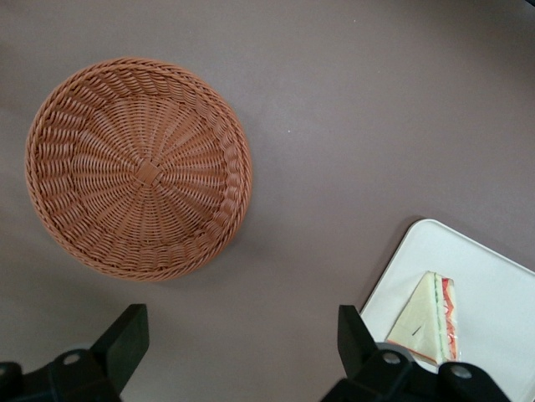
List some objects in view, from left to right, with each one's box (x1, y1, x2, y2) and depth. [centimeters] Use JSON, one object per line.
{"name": "brown wicker basket", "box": [26, 59, 252, 281], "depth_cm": 46.3}
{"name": "white tray", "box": [362, 219, 535, 402], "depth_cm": 55.1}
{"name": "sandwich", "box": [387, 271, 459, 366], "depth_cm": 51.3}

